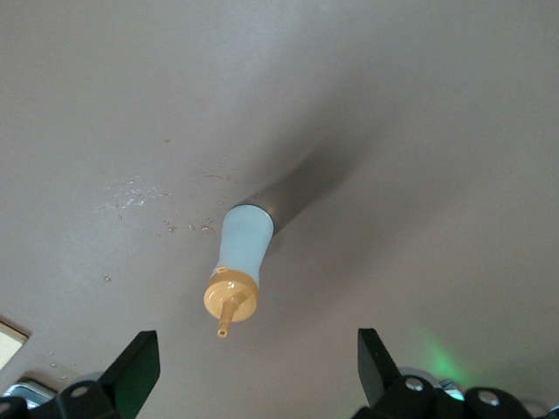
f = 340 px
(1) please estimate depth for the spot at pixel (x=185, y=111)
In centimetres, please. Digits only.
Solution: 41.2
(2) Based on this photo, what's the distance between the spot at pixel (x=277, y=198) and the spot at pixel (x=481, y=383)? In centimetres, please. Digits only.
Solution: 52.5
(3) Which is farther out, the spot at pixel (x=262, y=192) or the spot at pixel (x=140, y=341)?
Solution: spot at pixel (x=262, y=192)
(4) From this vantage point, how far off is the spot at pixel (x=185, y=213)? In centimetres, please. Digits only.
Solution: 47.4
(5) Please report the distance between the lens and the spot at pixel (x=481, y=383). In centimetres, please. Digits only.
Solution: 61.5
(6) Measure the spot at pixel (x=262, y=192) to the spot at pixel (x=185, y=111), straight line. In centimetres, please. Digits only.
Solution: 14.1
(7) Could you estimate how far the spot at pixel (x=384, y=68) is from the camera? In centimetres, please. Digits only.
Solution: 38.6
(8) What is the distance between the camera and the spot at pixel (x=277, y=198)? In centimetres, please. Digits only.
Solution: 46.1
